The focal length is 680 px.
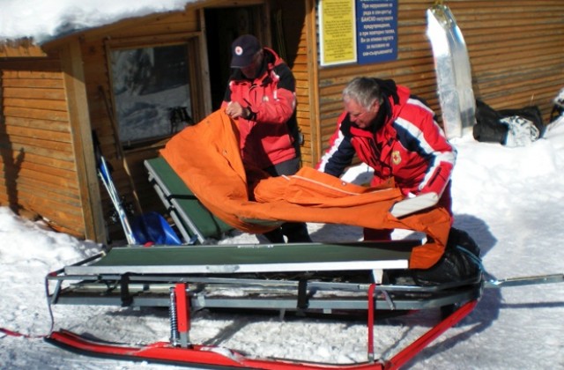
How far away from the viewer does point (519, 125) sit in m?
10.2

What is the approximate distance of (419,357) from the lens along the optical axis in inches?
168

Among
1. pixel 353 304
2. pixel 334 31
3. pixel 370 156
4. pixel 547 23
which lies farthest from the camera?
pixel 547 23

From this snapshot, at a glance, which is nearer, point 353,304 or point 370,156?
point 353,304

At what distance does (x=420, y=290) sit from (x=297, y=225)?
6.42ft

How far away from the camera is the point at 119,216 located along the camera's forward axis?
21.0ft

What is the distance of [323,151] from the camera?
8.63m

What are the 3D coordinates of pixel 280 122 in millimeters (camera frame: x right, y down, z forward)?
(-10, -496, 5367)

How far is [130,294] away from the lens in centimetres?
433

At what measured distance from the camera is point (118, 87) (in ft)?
23.6

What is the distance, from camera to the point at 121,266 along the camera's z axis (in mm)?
4465

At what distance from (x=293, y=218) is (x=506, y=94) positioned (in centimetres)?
901

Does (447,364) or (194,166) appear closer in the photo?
(447,364)

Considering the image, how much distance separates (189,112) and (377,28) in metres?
2.93

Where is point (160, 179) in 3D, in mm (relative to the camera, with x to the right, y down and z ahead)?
(-1195, -56, 6730)

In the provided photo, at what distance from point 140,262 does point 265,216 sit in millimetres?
1013

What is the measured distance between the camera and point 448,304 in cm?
407

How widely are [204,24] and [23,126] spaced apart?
2.24 m

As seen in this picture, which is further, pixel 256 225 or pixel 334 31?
pixel 334 31

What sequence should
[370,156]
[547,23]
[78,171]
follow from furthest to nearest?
1. [547,23]
2. [78,171]
3. [370,156]

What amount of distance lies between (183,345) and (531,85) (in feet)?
33.9

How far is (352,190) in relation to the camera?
4.29m

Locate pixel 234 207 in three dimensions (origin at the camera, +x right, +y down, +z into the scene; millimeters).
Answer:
(-302, 144, 4375)
